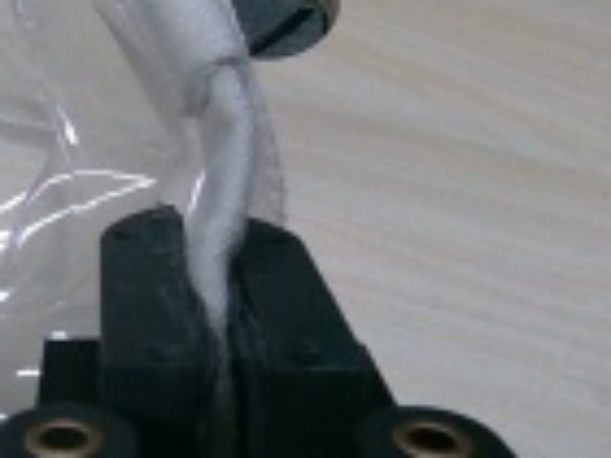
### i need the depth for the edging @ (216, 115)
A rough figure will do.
11 cm

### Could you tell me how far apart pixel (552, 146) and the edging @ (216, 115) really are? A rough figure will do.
22 cm

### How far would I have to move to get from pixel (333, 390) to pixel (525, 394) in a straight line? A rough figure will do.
20 cm

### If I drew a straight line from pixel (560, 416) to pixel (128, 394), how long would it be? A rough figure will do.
21 cm

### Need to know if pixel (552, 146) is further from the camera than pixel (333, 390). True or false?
true

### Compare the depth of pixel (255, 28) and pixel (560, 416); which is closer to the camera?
pixel (560, 416)

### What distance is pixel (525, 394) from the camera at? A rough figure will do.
27 cm

